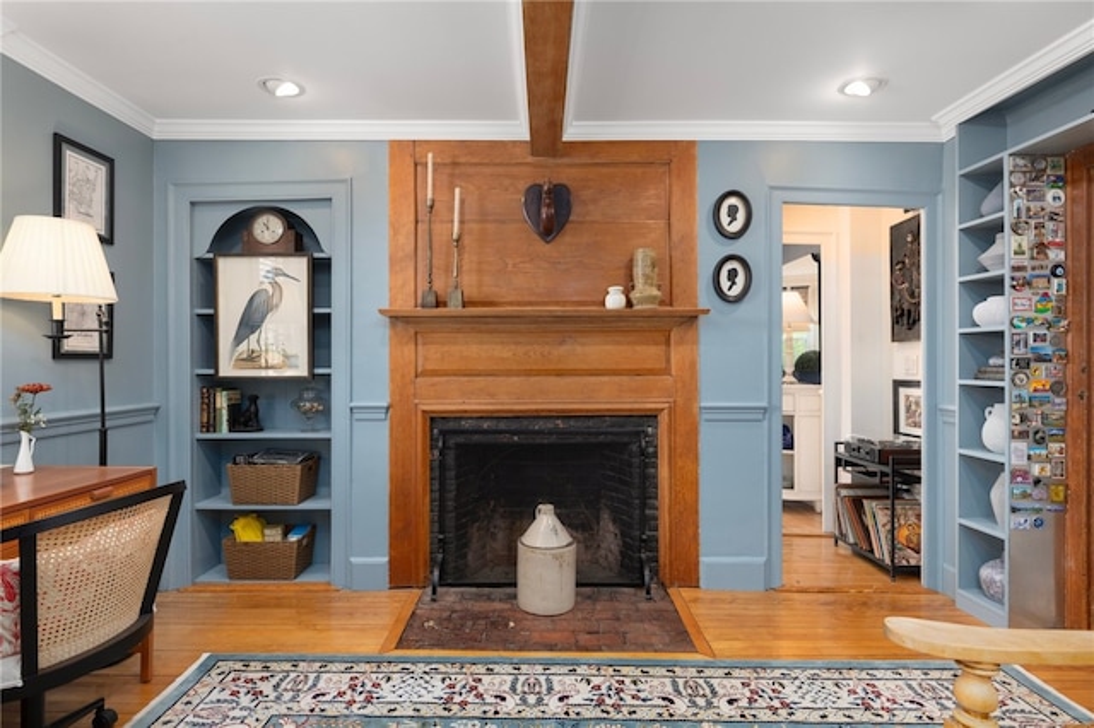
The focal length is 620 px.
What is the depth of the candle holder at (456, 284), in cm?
310.2
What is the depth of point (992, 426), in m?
2.852
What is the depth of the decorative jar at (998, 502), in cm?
285.7
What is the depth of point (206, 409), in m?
3.312
